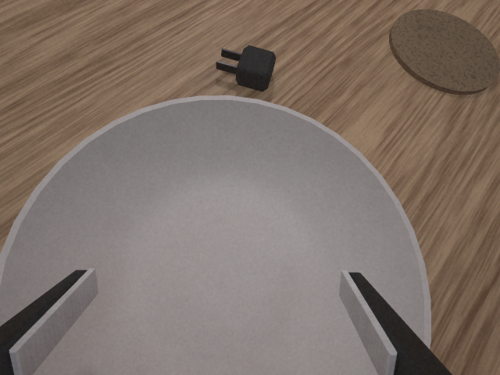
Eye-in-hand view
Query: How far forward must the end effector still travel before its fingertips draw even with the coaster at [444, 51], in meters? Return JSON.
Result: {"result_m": 0.17}
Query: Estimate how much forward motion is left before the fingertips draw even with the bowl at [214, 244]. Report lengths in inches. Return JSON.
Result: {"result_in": 2}
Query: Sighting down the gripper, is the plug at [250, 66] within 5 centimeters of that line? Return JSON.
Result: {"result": false}
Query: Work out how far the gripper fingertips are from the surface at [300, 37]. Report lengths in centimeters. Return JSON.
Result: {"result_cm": 21}
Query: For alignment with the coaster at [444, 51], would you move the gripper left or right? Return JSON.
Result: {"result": "right"}
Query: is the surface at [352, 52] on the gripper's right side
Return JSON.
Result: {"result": true}
